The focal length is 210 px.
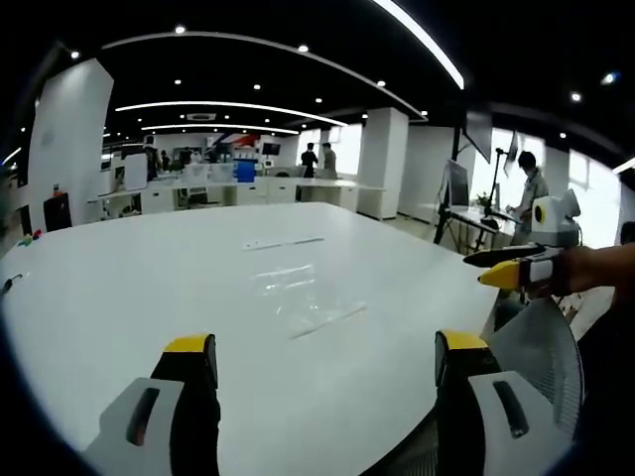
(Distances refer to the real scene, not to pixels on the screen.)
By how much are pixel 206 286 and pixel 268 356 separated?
22.8 cm

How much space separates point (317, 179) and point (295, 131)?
3011 mm

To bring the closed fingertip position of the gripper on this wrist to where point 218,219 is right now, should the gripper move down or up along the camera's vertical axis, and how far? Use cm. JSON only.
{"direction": "up", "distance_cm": 13.6}

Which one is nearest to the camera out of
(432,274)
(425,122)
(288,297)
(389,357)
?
(389,357)

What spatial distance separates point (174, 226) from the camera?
0.709 meters

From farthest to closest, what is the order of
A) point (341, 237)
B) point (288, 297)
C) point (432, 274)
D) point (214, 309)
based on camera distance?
1. point (341, 237)
2. point (432, 274)
3. point (288, 297)
4. point (214, 309)

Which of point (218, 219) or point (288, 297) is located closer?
point (288, 297)

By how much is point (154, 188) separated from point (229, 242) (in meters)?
2.005

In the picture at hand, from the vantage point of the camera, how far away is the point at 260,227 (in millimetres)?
803

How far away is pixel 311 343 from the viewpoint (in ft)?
0.972

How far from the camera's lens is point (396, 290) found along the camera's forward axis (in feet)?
1.535

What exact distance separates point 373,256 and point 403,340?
1.177 ft

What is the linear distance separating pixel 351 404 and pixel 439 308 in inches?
11.98

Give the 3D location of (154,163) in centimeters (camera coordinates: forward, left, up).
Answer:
(296.5, 336.4, 150.2)

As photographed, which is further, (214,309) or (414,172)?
(414,172)

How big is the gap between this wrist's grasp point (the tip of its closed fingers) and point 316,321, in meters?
0.243

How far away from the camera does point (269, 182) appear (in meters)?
2.623

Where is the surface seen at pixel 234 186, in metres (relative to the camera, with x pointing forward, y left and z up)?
(2.456, 1.131, 0.659)

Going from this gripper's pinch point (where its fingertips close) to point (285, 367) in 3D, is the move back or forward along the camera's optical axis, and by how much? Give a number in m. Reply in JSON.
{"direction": "forward", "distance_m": 0.121}

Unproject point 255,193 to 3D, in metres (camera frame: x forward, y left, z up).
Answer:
(2.514, 0.857, 0.564)

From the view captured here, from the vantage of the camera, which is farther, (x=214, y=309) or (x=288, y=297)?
(x=288, y=297)

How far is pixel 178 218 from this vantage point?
2.686ft

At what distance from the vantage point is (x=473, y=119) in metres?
0.621

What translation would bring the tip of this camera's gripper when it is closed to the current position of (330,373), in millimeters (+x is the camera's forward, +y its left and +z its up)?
(120, -12, -133)

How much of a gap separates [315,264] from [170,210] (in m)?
2.190

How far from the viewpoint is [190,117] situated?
456.6 centimetres

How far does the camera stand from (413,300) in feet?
1.406
